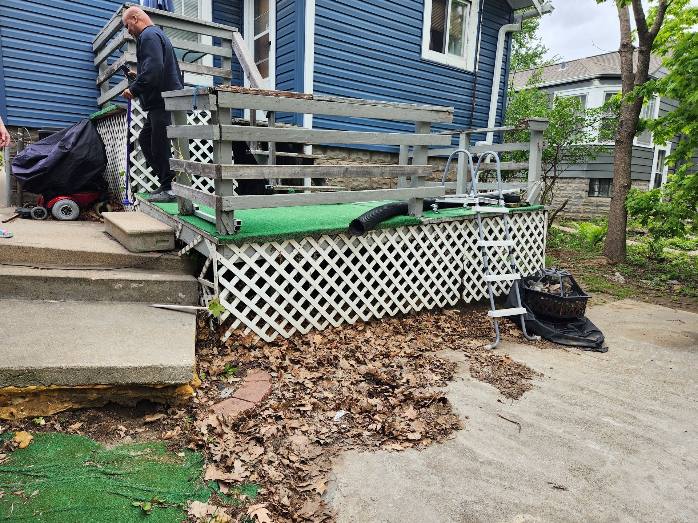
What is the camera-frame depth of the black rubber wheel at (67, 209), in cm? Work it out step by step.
Edge pixels: (51, 210), (79, 210)
Physical span across the view ~ 35.0 cm
Apparent span = 79 - 51 = 28 px
Focal length ~ 450 px
Depth = focal length * physical span / apparent span = 450 * 35.0 / 28 = 562.5 cm
